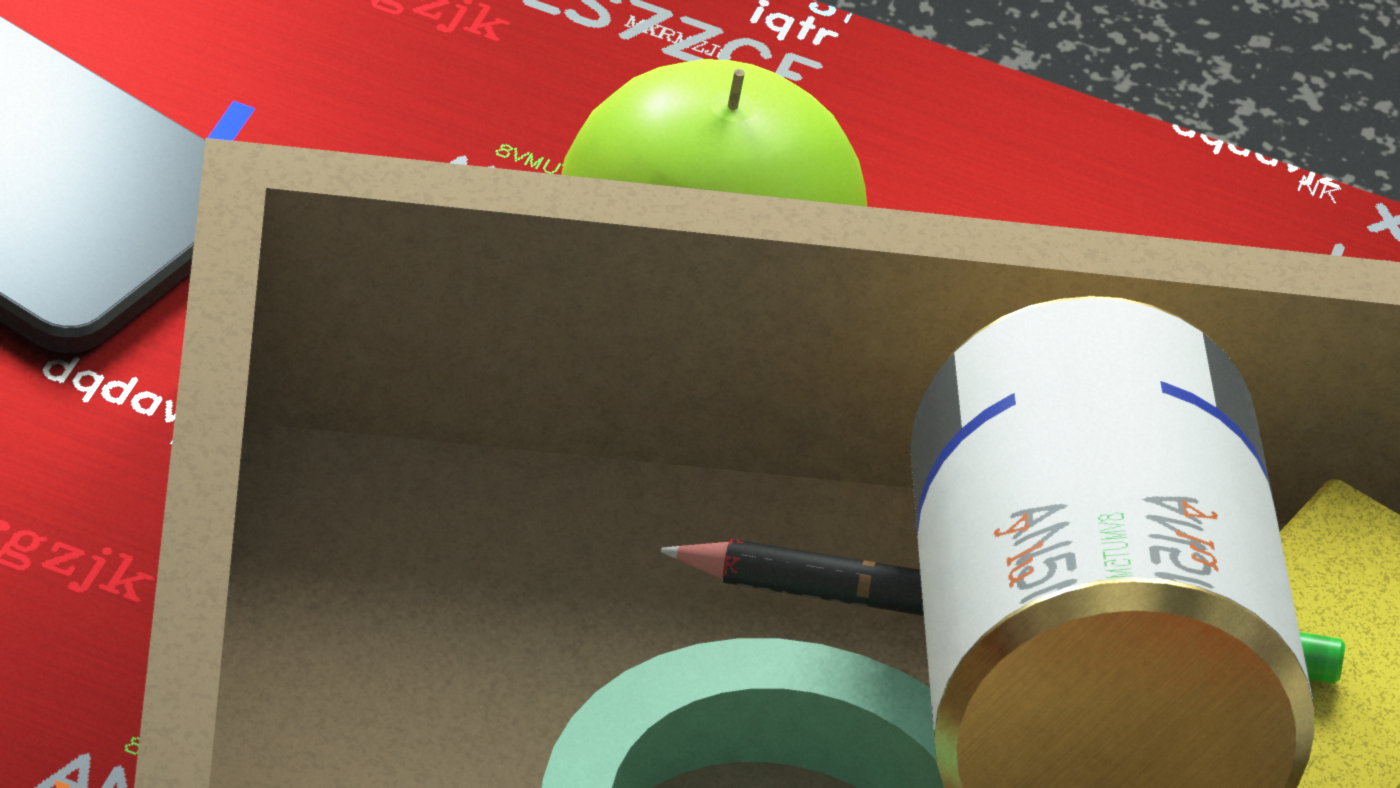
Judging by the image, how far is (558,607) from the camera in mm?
996

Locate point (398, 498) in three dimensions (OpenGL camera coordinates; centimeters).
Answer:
(-6.7, -2.3, -101.2)

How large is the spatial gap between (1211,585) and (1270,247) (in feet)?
0.868

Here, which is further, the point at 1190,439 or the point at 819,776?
the point at 819,776

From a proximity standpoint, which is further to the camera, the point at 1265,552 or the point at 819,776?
the point at 819,776

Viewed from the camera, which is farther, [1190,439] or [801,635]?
[801,635]

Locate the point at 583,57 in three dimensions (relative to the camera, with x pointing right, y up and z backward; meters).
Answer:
(-0.029, 0.084, -1.132)

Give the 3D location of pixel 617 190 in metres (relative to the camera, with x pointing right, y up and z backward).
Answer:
(-0.018, 0.044, -0.987)

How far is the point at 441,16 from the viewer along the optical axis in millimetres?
1135

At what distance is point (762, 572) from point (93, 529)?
5.86 inches

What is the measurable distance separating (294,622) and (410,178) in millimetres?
99

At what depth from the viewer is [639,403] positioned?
101.8 centimetres

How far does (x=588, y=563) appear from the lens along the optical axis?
3.302 ft

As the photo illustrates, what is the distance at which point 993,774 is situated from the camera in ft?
2.900

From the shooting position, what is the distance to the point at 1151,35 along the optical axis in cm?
230.6

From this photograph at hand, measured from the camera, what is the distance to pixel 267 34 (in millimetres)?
1121

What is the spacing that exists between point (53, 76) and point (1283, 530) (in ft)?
1.034

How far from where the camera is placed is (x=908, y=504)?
1034 millimetres

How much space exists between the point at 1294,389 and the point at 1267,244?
0.361 feet

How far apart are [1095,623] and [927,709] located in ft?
0.329

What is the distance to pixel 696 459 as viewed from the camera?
1.031m
